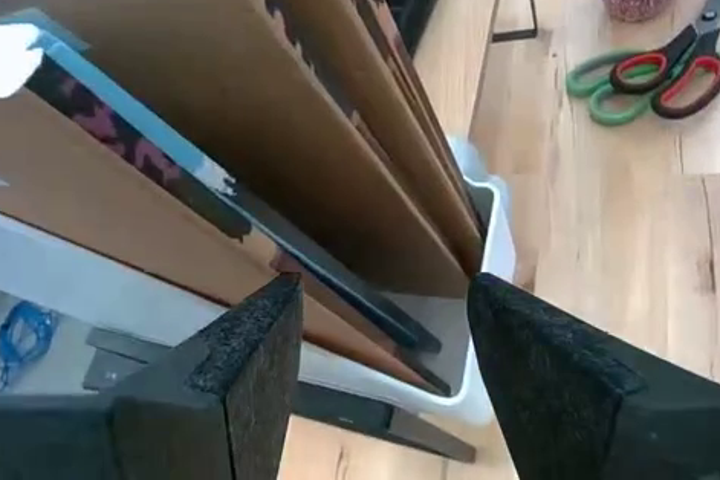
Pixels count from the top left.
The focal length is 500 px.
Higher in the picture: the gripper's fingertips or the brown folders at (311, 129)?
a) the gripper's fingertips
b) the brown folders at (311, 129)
b
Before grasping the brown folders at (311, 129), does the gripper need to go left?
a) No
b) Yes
b
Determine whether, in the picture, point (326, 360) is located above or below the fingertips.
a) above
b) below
b
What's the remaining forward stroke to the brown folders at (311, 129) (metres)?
0.020m
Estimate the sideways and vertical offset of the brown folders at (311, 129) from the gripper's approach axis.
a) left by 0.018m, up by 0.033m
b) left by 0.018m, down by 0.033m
a
